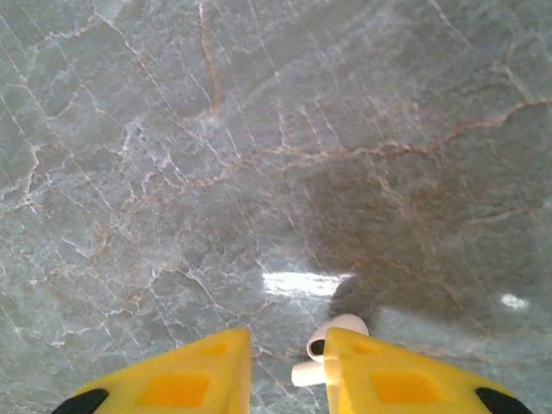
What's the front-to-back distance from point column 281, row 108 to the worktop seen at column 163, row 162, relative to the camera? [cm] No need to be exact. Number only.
2
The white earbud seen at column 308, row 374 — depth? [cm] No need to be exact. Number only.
12
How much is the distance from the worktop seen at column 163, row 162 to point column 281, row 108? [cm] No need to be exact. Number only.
4
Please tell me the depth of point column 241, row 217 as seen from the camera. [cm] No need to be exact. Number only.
11
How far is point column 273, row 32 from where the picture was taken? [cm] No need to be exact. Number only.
9
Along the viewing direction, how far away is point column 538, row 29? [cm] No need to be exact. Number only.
7
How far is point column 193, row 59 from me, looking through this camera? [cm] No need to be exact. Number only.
10
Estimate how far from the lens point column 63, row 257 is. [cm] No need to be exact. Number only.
15
